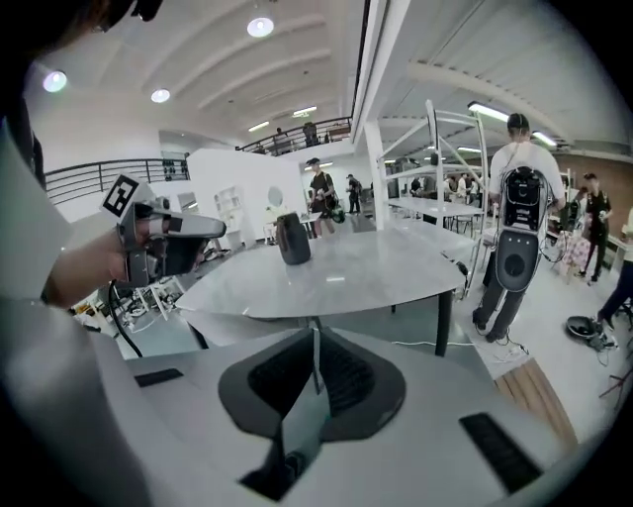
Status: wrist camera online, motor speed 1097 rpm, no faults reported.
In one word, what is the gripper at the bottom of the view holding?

Nothing.

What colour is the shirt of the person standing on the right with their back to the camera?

The shirt is white.

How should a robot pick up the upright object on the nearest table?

Grip it gently around its sides and lift it straight up so that it doesn't tip over.

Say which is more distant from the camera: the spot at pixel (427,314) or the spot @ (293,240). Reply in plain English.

The spot at pixel (427,314) sits farther back.

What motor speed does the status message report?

The reported motor speed is 1097 rpm.

